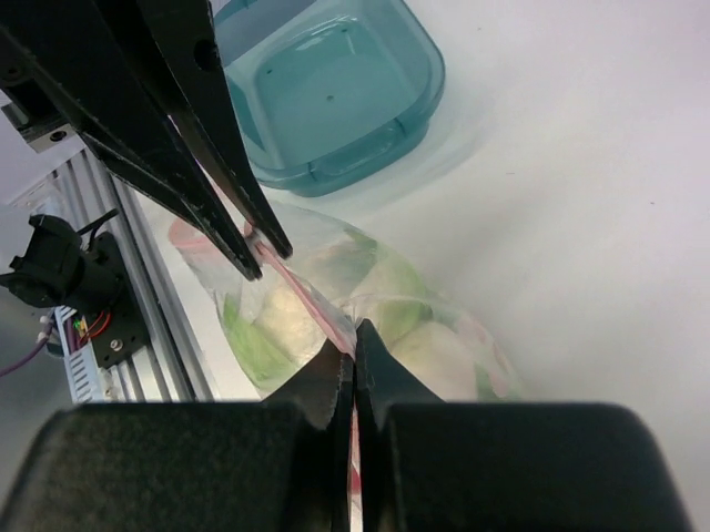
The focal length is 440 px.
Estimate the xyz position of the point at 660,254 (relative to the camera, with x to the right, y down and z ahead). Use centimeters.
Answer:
(27.2, -1.5, 38.8)

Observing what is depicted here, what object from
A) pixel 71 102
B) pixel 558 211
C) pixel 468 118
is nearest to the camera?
pixel 71 102

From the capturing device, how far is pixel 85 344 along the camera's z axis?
0.55 m

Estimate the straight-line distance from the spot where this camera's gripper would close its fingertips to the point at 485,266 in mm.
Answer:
313

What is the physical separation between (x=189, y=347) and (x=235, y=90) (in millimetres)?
350

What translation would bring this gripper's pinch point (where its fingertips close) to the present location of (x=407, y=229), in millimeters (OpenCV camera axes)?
(54, -64, 327)

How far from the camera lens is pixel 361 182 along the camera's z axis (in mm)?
521

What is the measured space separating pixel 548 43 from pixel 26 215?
61.7 centimetres

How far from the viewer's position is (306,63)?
63.7 cm

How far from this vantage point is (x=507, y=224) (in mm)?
444

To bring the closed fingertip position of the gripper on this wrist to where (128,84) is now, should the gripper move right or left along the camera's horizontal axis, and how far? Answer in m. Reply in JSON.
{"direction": "left", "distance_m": 0.061}

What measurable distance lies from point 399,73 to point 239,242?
1.597ft

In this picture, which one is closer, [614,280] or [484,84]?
[614,280]

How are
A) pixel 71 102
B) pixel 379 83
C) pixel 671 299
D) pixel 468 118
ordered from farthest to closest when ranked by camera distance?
pixel 379 83 → pixel 468 118 → pixel 671 299 → pixel 71 102

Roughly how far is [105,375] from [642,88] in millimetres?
690

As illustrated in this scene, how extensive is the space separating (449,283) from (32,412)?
53.1 cm

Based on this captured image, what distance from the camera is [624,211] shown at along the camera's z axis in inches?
16.29

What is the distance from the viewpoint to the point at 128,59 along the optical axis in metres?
0.13

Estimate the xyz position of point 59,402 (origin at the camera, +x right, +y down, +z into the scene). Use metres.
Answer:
(-0.368, 0.162, 0.526)

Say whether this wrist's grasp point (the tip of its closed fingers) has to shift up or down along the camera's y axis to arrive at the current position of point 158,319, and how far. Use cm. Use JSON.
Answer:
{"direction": "down", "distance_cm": 4.1}

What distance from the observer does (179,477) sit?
30 mm

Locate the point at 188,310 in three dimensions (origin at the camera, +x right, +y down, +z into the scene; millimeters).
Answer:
(-207, 48, 523)

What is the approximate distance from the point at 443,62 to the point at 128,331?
478mm

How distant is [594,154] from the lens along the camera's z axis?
44.6 centimetres

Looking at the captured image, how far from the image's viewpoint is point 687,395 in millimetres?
341

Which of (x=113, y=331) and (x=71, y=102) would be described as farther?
(x=113, y=331)

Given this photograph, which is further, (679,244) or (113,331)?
(113,331)
